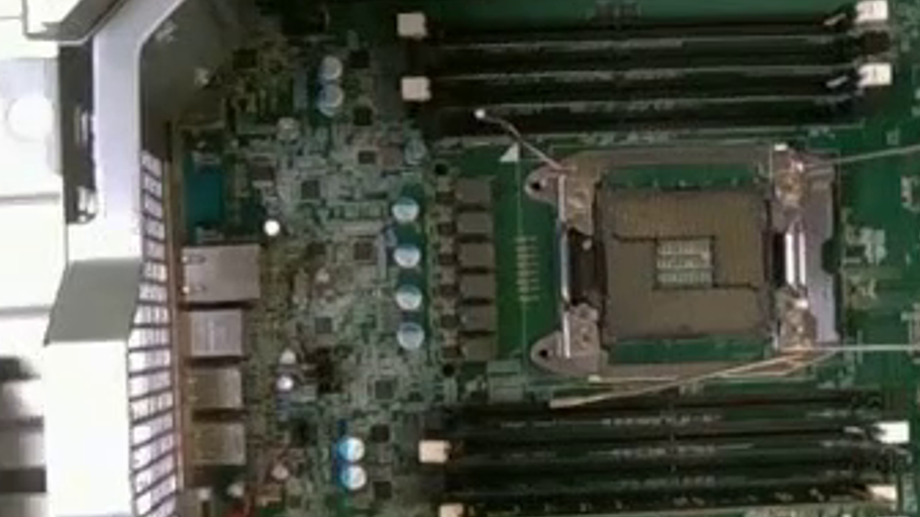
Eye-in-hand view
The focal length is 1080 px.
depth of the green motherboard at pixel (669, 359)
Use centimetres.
approx. 35.5 cm
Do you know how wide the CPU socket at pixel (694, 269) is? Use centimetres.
approx. 8.5 cm
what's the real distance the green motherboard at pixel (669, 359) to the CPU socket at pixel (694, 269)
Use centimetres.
approx. 3.1 cm
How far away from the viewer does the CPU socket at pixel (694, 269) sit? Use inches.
approx. 14.0 in
